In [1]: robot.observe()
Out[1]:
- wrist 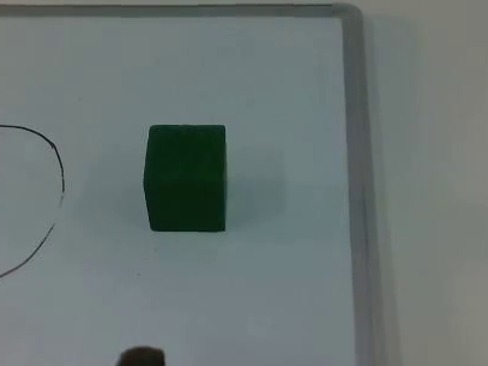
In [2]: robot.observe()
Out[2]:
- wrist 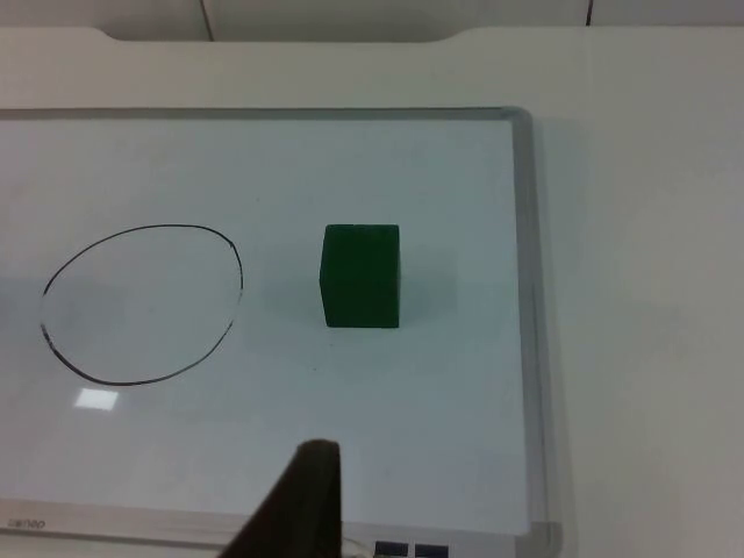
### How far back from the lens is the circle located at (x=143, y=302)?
49.9cm

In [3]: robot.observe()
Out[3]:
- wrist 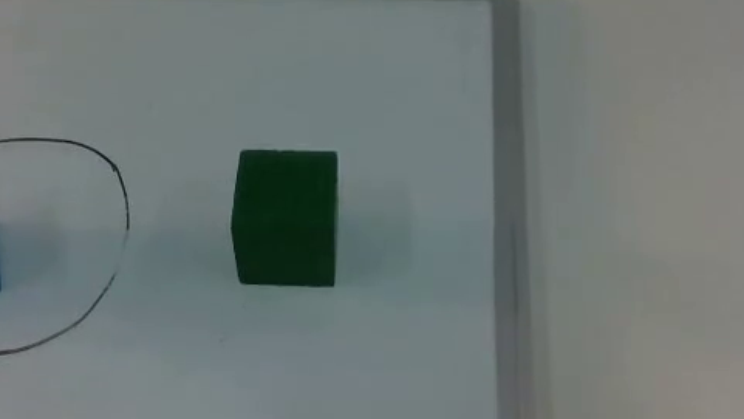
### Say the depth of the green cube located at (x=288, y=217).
43.1cm

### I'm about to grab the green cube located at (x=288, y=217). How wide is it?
4.8cm

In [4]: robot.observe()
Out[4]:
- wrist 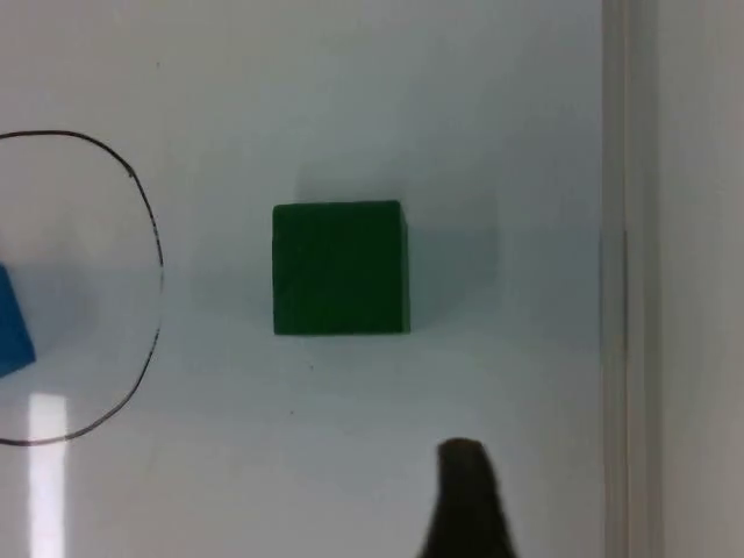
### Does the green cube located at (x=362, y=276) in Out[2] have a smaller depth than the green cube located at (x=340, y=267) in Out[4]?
no

